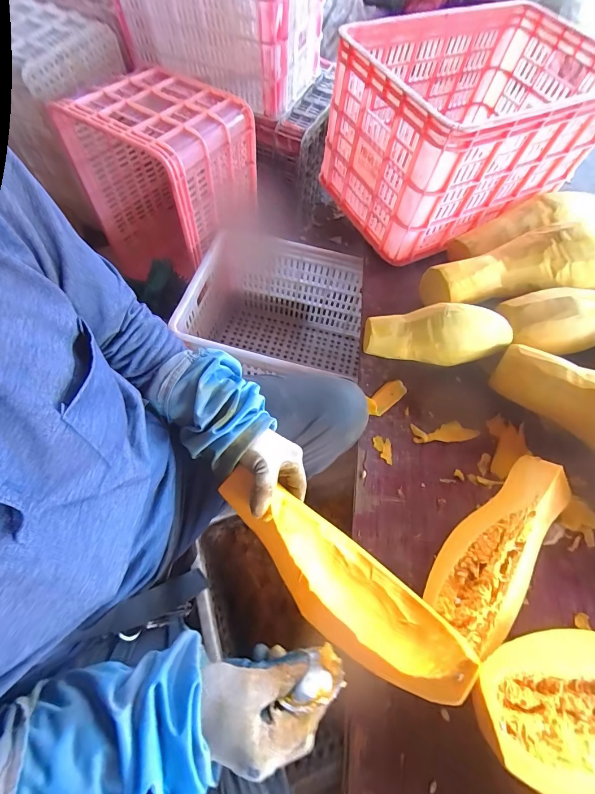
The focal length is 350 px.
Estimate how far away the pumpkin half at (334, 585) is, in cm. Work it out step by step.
Endpoints: (222, 488), (465, 699)
True size ≈ 36.5 cm
Size in pixels = √((465 − 222)² + (699 − 488)²) = 322 px
Depth = focal length × true size / size in pixels = 350 × 36.5 / 322 = 39.7 cm
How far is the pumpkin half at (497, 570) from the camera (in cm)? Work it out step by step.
Endpoints: (562, 466), (478, 657)
True size ≈ 28.7 cm
Size in pixels = √((562 − 478)² + (657 − 466)²) = 209 px
Depth = focal length × true size / size in pixels = 350 × 28.7 / 209 = 48.1 cm
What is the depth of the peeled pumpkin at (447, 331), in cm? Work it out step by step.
Endpoints: (363, 336), (513, 336)
True size ≈ 26.8 cm
Size in pixels = 513 − 363 = 150 px
Depth = focal length × true size / size in pixels = 350 × 26.8 / 150 = 62.5 cm
